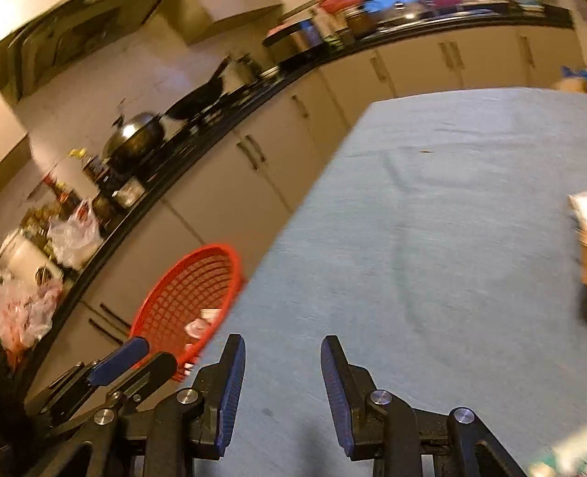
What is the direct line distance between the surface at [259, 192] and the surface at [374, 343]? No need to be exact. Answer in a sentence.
My estimate is 97 centimeters.
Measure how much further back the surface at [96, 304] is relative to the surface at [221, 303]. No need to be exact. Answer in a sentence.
The gap is 18 centimeters.
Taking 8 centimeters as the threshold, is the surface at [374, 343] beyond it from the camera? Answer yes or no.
Yes
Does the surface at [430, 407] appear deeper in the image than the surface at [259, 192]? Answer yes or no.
No
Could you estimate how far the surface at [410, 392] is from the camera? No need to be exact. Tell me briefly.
Estimated at 14 centimeters.
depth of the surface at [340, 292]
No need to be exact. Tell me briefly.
Approximately 23 centimeters.
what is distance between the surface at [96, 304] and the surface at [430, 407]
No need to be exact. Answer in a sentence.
That's roughly 81 centimeters.
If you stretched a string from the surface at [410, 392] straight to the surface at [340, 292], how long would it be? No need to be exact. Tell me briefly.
Around 10 centimeters, point to point.
